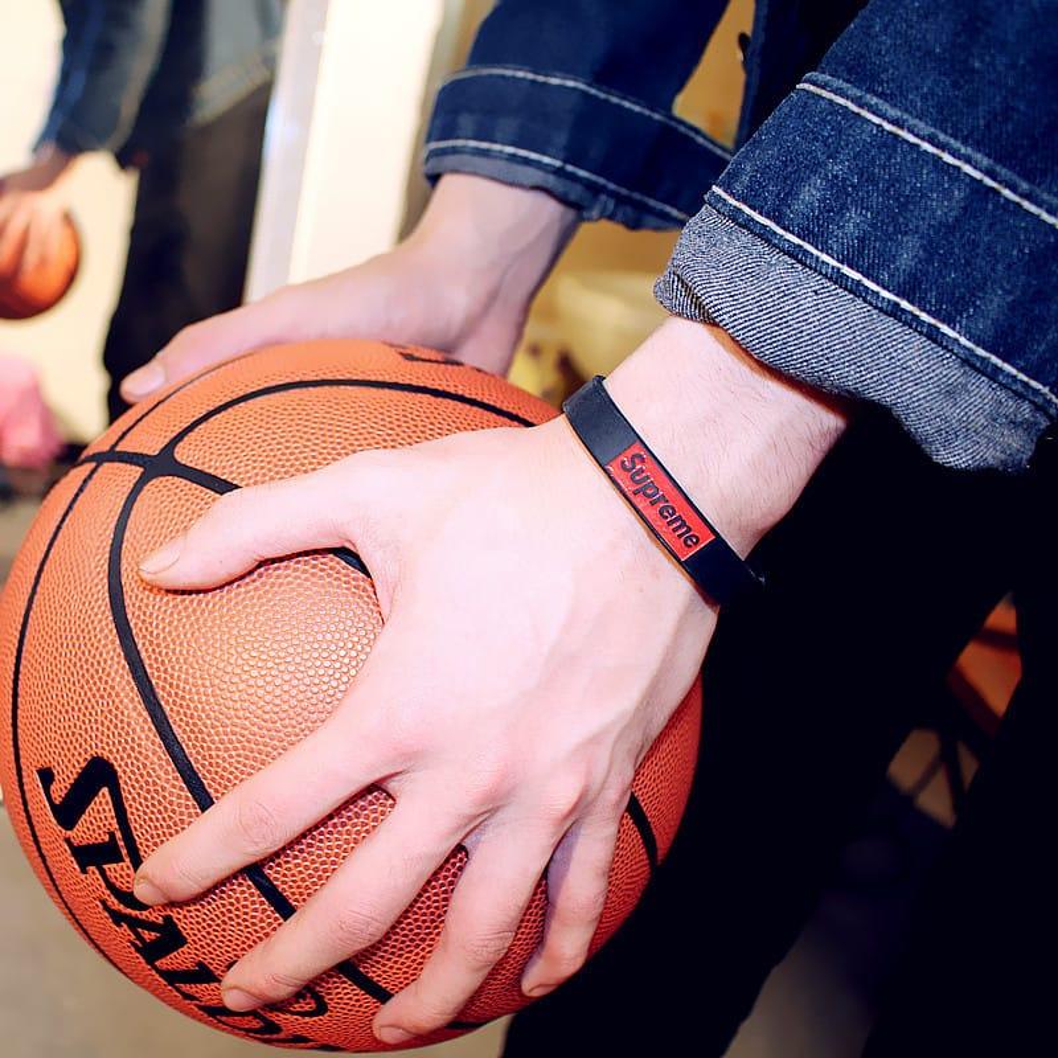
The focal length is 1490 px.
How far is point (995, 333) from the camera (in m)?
0.383
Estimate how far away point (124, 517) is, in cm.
48.3
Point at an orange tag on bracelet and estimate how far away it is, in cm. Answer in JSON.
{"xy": [659, 501], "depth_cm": 40.4}
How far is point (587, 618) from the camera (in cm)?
40.3
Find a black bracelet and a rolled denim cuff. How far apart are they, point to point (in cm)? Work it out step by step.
Black bracelet: pixel (657, 495), depth ≈ 40.4 cm
Rolled denim cuff: pixel (571, 146), depth ≈ 58.8 cm
Gap in the image plane ≈ 14.3 cm
Depth gap = 58.8 - 40.4 = 18.4 cm
Total distance = sqrt(gap in the image plane^2 + depth gap^2) = sqrt(14.3^2 + 18.4^2) = 23.3 cm
